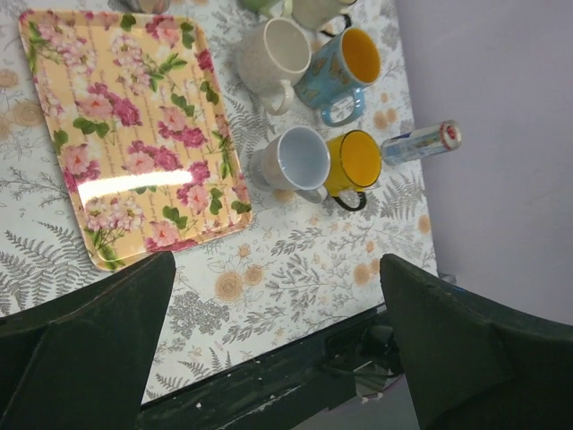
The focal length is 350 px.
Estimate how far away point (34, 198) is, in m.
0.370
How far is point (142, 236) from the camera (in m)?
0.425
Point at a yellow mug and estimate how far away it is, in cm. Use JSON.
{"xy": [354, 152], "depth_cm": 52.4}
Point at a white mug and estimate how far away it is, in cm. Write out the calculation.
Pixel: (295, 160)
Opposite edges: (285, 189), (301, 126)
Size in pixels = √((301 - 285)² + (189 - 126)²) = 65 px
Physical size ≈ 8.6 cm
Distance from the camera = focal length · physical size / size in pixels = 350 · 8.6 / 65 = 46.3 cm
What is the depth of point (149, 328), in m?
0.122
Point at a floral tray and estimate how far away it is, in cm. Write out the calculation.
Pixel: (128, 87)
Opposite edges: (54, 145), (220, 96)
Size in pixels = √((220 - 54)² + (145 - 96)²) = 173 px
Physical size ≈ 21.5 cm
Distance from the camera = focal length · physical size / size in pixels = 350 · 21.5 / 173 = 43.5 cm
